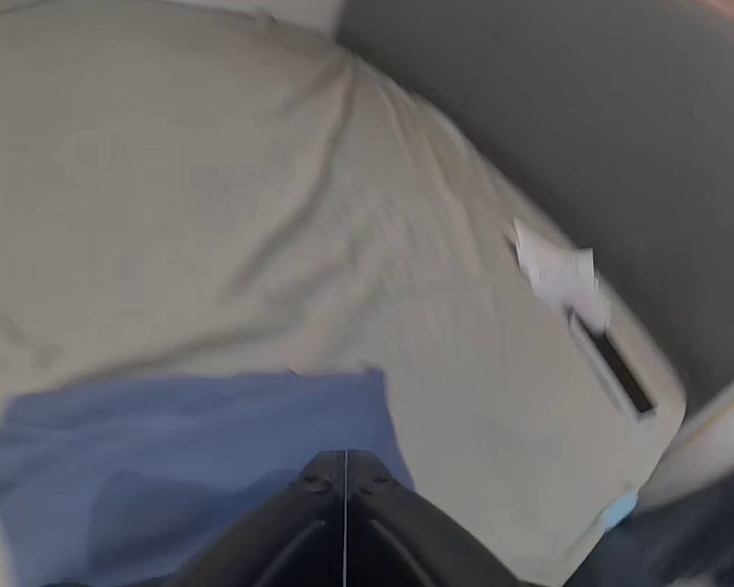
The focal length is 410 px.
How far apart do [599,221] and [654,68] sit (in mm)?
286

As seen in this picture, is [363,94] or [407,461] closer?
[407,461]

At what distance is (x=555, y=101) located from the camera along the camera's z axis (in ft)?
2.166

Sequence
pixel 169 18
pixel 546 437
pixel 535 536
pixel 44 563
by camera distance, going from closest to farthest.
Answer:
pixel 44 563
pixel 535 536
pixel 546 437
pixel 169 18

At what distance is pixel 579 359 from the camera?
45.8cm

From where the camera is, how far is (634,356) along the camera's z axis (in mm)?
518

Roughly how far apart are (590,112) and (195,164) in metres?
0.646

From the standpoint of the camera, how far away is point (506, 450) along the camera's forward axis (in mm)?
310

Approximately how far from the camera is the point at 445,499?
25.8 centimetres

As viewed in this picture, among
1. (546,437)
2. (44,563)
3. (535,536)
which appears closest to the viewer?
(44,563)

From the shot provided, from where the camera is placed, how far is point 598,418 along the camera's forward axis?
0.392 m

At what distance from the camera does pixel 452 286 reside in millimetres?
433

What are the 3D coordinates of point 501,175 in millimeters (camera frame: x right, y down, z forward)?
(283, -246, 803)

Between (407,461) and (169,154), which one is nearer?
(407,461)

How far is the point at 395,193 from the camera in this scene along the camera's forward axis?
533 millimetres

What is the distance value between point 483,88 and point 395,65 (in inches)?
13.70

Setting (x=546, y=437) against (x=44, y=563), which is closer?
(x=44, y=563)

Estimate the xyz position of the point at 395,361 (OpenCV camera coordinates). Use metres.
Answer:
(0.024, 0.055, 0.326)

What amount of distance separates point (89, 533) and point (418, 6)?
1207 millimetres

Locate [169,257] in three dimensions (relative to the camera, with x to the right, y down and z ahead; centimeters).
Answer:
(-15.7, -2.8, 29.6)

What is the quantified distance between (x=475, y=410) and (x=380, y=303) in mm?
126

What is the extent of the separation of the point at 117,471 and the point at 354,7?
1446mm

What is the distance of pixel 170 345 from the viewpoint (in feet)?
0.809
